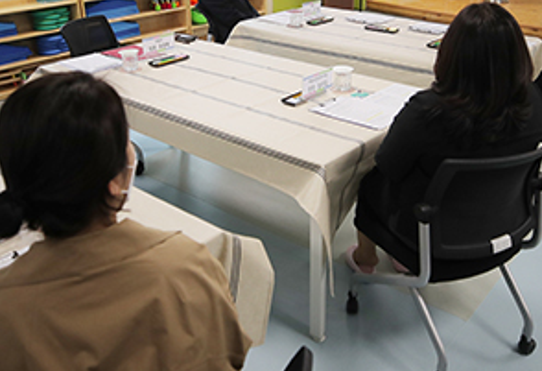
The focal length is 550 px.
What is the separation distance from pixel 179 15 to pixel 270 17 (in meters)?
2.00

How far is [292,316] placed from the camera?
6.90 ft

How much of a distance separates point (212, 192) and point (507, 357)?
5.15 ft

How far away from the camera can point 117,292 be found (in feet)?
2.44

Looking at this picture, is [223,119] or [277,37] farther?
[277,37]

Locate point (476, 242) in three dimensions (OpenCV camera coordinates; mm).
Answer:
(606, 166, 1713)

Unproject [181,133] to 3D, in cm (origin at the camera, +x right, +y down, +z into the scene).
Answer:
(-35, -20, 213)

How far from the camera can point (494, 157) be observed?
61.5 inches

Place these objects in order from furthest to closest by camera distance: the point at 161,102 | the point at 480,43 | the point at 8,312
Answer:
the point at 161,102, the point at 480,43, the point at 8,312

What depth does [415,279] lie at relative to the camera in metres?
1.75

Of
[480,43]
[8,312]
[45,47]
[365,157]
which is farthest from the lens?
[45,47]

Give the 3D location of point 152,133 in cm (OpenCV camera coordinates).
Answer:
(-51, -22, 230)

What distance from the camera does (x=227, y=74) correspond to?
102 inches

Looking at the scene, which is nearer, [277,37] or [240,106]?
[240,106]

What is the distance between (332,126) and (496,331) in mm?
925

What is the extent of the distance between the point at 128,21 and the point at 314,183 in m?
4.01

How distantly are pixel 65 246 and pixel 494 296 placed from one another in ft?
6.22

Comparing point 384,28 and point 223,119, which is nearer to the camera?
point 223,119

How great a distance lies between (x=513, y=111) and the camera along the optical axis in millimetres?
1586

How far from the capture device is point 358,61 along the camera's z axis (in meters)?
3.21

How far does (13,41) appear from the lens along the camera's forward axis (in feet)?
14.6

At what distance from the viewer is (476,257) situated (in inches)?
67.5

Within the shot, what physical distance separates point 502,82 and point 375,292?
1.02 metres
